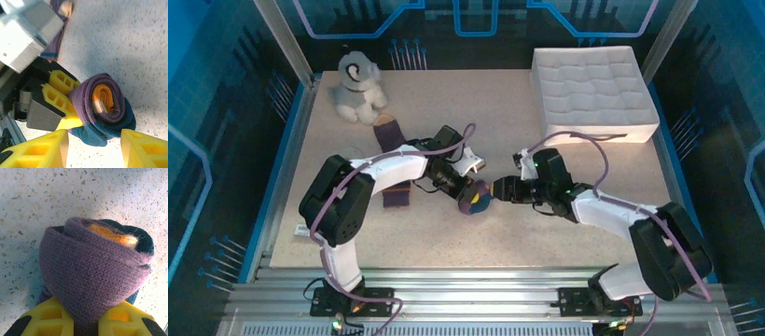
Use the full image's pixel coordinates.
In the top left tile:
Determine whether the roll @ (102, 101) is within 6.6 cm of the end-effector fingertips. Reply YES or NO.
YES
